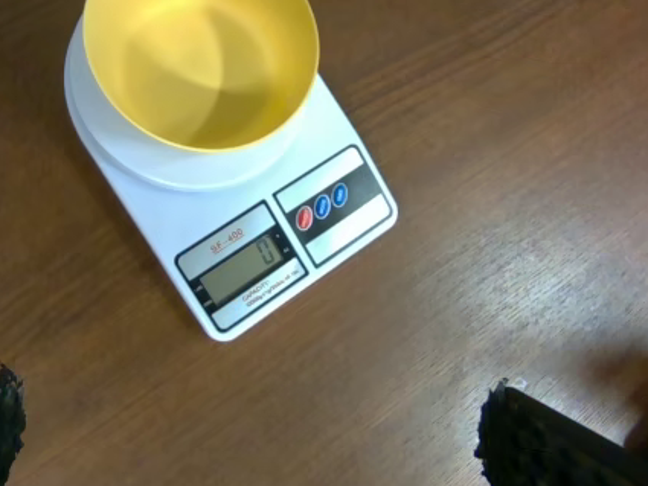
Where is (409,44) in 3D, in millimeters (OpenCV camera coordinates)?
(63, -150, 382)

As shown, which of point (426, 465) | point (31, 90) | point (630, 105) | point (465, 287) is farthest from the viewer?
point (630, 105)

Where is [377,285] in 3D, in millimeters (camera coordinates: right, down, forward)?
(36, 30, 353)

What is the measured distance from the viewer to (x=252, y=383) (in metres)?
0.317

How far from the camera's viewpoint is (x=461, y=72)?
1.295ft

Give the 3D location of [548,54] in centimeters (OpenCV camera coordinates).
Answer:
(18.0, -15.4, 42.5)

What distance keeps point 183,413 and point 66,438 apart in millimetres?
70

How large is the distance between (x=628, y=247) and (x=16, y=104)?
0.467m

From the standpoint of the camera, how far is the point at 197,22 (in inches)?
11.14

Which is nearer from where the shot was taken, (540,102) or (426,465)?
(426,465)

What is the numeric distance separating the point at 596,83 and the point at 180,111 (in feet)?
1.153

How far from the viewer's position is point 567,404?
39.5cm

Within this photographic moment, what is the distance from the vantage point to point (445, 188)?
1.244ft

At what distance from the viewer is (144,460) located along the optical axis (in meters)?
0.289

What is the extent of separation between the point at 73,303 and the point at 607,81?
0.452 metres

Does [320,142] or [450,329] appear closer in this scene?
[320,142]

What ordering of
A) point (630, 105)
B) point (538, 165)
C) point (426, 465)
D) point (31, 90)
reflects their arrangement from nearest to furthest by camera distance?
point (31, 90)
point (426, 465)
point (538, 165)
point (630, 105)

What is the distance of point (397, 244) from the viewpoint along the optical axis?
1.185 feet

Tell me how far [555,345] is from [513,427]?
1.101ft

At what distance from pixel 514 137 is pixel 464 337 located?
0.161m

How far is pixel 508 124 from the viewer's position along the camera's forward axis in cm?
40.4

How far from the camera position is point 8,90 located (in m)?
0.283

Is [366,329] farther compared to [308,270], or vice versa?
[366,329]
